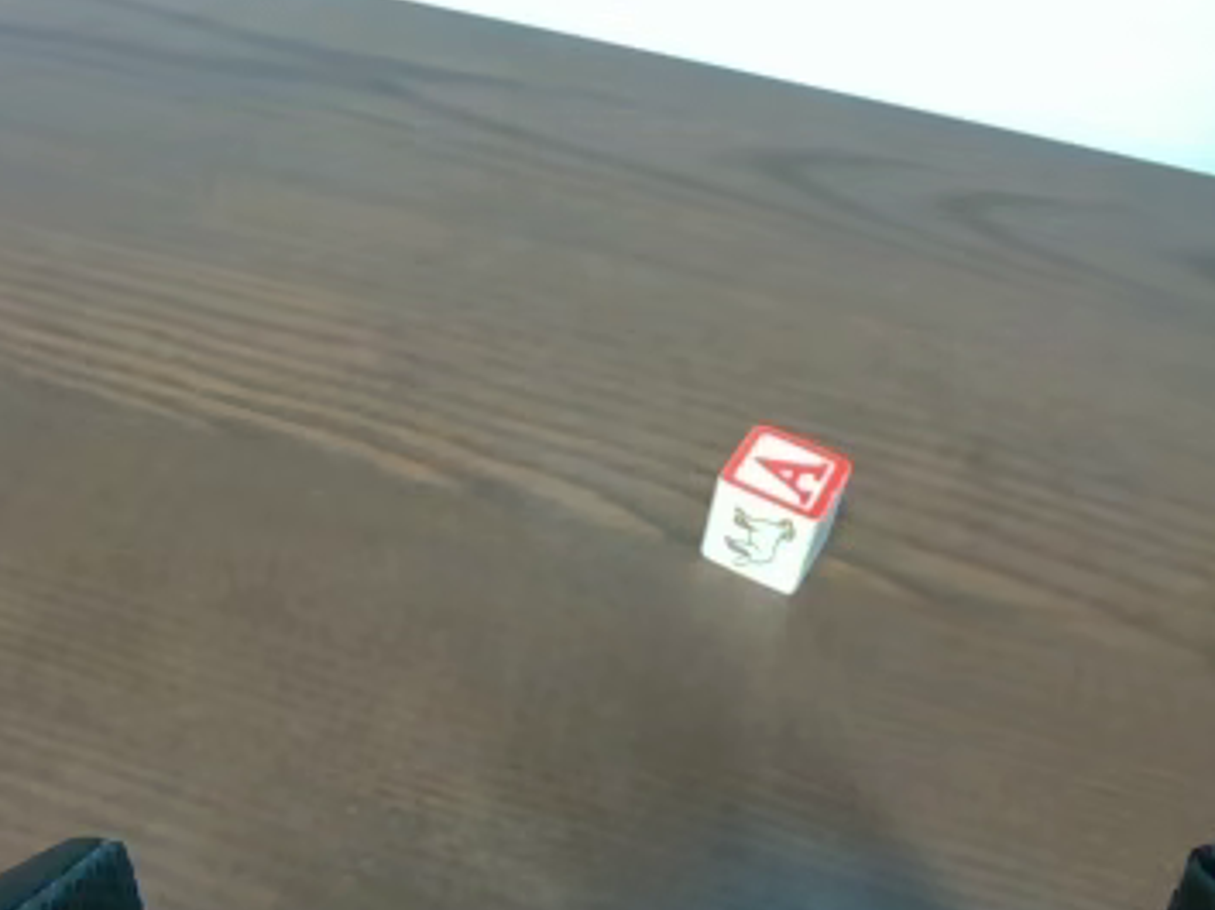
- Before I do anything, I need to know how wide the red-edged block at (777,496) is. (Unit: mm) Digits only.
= 33
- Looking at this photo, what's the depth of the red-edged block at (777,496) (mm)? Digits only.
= 305
